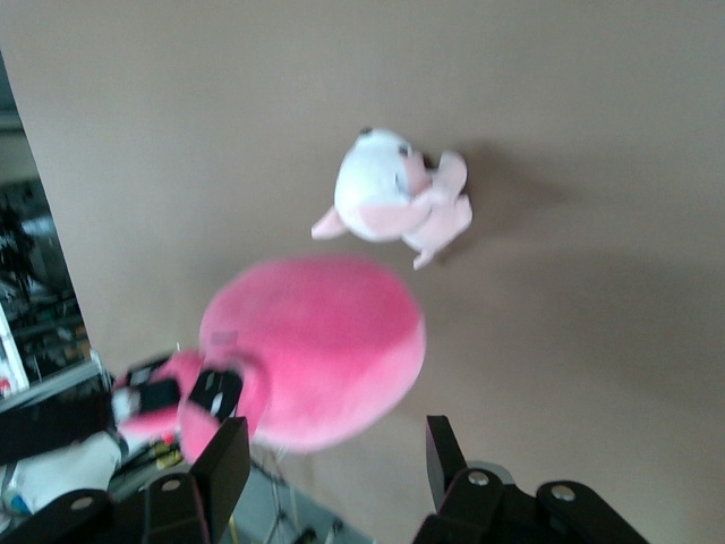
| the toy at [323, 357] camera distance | 31.8 cm |
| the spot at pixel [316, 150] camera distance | 66.2 cm |
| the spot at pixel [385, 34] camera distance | 54.4 cm |
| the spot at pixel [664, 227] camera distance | 44.1 cm |
